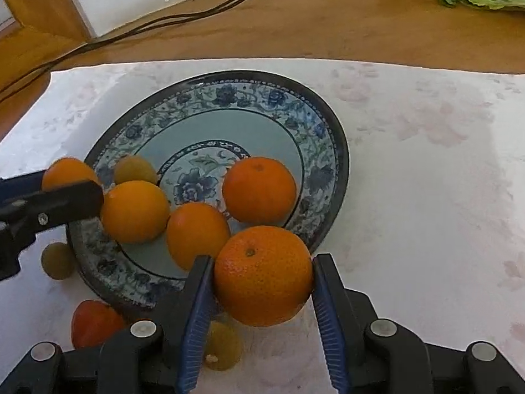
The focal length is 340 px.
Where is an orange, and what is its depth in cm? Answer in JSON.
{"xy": [263, 268], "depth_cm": 10.4}
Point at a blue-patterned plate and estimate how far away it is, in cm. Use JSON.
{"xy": [198, 125], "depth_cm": 23.5}
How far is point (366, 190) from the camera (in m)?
0.180
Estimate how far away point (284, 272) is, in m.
0.104
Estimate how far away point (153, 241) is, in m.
0.182
